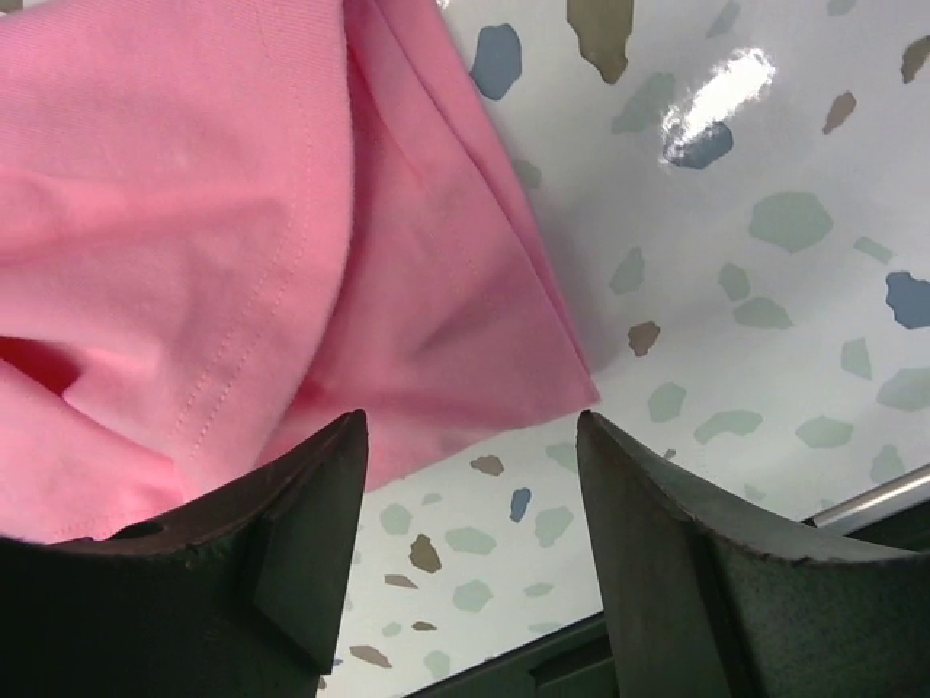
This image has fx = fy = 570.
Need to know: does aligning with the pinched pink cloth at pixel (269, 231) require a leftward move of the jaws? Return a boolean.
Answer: true
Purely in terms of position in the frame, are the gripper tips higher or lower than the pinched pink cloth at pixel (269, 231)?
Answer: The gripper tips are lower in the frame.
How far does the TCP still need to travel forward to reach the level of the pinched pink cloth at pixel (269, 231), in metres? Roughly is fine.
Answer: Looks like 0.04 metres.
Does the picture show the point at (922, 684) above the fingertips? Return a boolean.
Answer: False.
